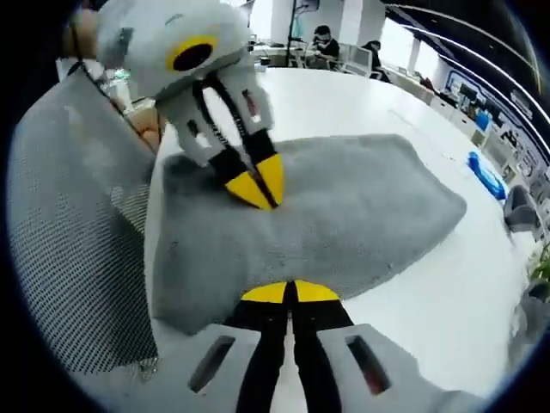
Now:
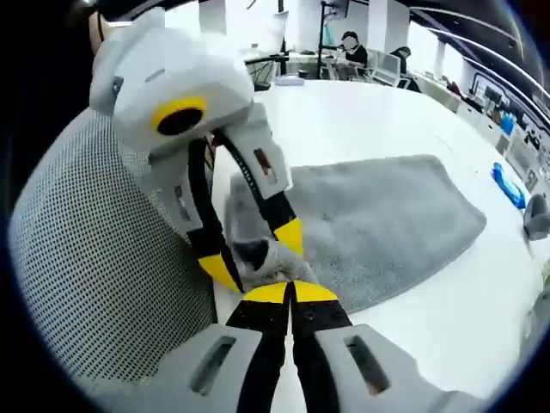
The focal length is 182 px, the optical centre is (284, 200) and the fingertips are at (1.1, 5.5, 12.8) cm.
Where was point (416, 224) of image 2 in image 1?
[390, 206]
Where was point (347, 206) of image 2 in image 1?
[315, 183]
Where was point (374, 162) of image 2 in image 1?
[340, 140]
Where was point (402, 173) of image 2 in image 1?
[371, 154]
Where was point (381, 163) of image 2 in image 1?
[347, 141]
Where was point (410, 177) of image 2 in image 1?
[380, 159]
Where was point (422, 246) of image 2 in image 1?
[398, 231]
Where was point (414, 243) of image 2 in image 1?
[390, 228]
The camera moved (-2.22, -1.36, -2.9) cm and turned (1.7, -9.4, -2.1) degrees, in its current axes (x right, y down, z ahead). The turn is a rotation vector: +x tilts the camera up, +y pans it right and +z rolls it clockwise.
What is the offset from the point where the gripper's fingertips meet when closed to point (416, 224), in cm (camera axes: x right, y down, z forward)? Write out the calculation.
Same point in image 1: (390, 206)
Lens distortion: too large to triangulate
Depth by eye ≈ 18.9 cm
Right of the camera ≈ 17.1 cm
Down from the camera ≈ 3.0 cm
Offset = (right, down, depth) - fingertips = (17.1, 3.0, 18.9) - (1.1, 5.5, 12.8) = (16.0, -2.5, 6.1) cm
Between the fingers? no
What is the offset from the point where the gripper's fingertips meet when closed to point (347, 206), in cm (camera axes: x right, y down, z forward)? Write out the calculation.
Same point in image 1: (315, 183)
Lens distortion: too large to triangulate
Depth by eye ≈ 21.4 cm
Right of the camera ≈ 7.7 cm
Down from the camera ≈ 0.8 cm
Offset = (right, down, depth) - fingertips = (7.7, 0.8, 21.4) - (1.1, 5.5, 12.8) = (6.6, -4.7, 8.6) cm
Between the fingers? no
